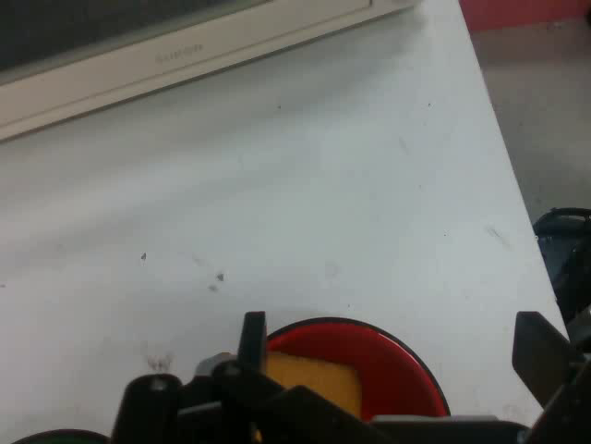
Do you see a red bowl anywhere? Answer in JSON. Answer: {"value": true}
For this image, determine the depth of the spot at pixel x=247, y=28. (in m) Answer in JSON. Answer: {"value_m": 0.519}
Say whether the spot at pixel x=539, y=96 is located less than 2.7 meters from the camera that shot this. Answer in JSON. Answer: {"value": true}
